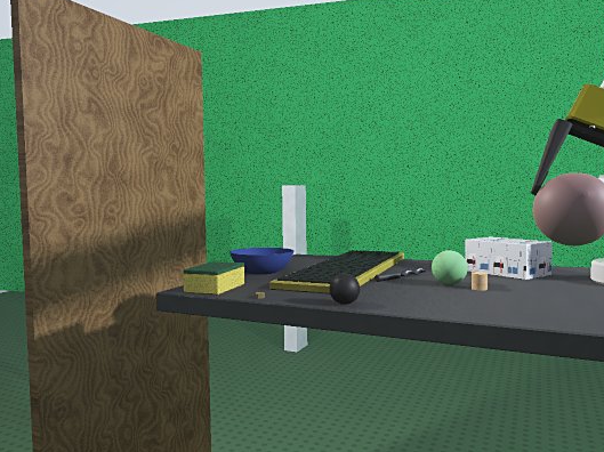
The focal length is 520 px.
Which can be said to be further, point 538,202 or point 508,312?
point 508,312

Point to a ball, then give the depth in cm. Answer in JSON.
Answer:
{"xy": [574, 209], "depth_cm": 42.9}

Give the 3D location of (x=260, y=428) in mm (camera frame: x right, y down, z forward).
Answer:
(-171, 839, 2135)

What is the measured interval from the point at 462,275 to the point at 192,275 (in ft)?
1.42

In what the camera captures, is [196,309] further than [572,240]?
Yes

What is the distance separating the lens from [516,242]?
934 mm

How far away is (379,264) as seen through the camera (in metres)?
1.01

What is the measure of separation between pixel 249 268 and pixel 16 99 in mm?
516

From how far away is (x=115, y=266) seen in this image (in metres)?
1.11

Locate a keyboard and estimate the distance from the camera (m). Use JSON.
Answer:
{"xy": [340, 264], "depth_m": 0.994}

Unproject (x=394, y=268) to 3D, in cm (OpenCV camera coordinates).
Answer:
(18.4, 8.6, 104.1)

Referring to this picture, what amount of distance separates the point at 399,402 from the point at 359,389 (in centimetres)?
22.5

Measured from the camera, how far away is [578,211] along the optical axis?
429 mm

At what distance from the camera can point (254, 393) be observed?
2507mm

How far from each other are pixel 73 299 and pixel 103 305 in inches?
3.19

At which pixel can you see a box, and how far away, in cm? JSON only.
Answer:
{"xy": [508, 257], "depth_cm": 92.8}

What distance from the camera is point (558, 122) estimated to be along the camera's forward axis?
47.7 cm

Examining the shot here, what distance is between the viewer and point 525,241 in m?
0.95

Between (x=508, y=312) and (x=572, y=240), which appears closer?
(x=572, y=240)

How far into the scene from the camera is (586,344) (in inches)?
22.56
